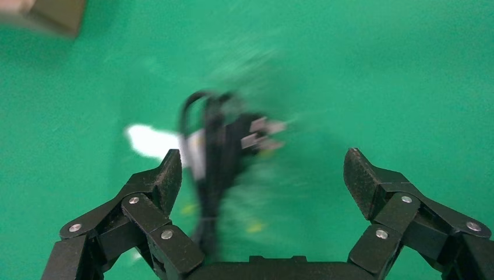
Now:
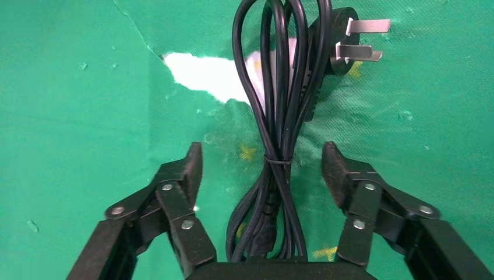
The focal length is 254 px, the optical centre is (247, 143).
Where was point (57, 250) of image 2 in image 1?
out of view
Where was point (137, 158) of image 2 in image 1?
hidden
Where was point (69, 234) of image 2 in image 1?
out of view
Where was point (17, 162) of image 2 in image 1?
out of view
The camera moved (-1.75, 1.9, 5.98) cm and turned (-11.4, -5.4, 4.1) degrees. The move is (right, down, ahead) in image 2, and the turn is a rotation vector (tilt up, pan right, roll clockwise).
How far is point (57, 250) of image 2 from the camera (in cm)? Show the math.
Same point in image 1: out of view, so can't triangulate
Depth: about 27.2 cm
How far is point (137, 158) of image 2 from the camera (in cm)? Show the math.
Same point in image 1: hidden, so can't triangulate
Depth: about 22.5 cm
